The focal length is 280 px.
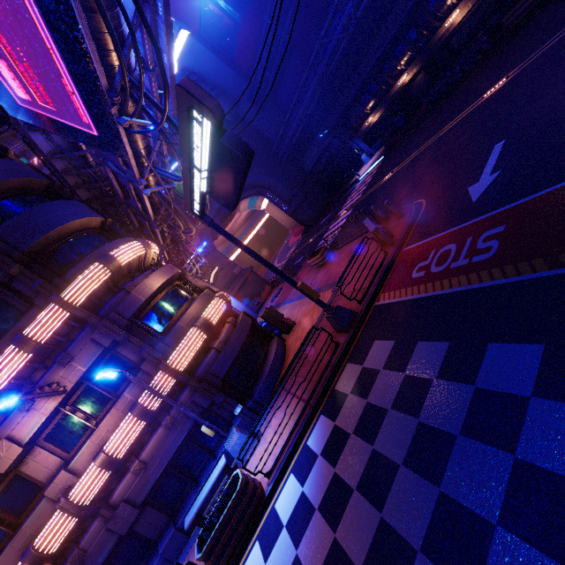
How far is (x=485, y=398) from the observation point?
484cm

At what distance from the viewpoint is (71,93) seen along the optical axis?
869 centimetres

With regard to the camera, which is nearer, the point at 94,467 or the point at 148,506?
the point at 94,467

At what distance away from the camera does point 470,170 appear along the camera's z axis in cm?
1037

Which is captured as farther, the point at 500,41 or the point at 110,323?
the point at 500,41

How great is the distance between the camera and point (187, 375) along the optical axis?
38.2ft

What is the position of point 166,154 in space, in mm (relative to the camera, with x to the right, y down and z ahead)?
(-5721, -6330, 13922)

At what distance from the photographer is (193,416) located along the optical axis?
35.6 feet

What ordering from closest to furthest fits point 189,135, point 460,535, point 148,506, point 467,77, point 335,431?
point 460,535 < point 189,135 < point 335,431 < point 148,506 < point 467,77

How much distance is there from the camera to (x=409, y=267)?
9836 mm

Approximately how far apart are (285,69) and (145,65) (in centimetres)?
2980

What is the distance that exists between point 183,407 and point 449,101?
78.8ft

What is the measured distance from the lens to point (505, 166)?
8.65 metres

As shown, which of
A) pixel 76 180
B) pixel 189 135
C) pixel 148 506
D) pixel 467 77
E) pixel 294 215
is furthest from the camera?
pixel 294 215

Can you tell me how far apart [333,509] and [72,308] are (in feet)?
35.5

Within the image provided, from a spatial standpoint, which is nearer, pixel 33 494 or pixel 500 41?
pixel 33 494

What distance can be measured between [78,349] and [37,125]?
28.7 ft

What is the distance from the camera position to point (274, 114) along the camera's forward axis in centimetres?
3847

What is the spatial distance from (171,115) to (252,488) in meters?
14.2

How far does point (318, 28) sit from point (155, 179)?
32.2 meters

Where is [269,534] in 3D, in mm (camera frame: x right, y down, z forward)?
(-337, 6632, 7434)

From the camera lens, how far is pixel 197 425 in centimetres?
1230

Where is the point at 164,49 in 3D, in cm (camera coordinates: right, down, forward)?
(-386, -762, 926)
